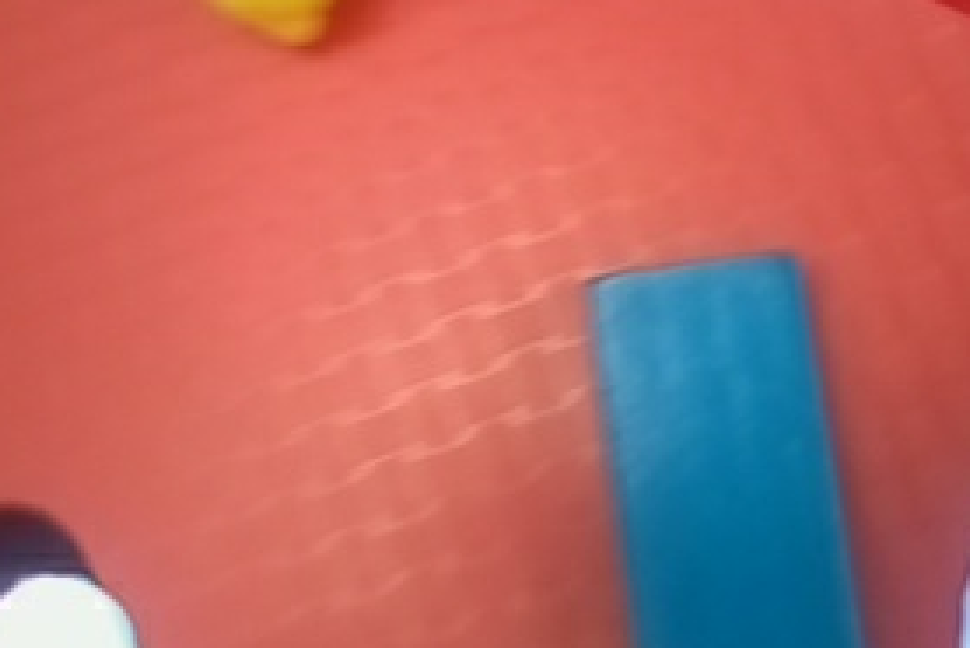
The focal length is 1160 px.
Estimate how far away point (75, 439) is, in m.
0.18
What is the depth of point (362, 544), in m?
0.17
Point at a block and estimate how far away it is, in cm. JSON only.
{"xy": [730, 499], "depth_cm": 15.2}
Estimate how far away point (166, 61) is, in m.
0.19
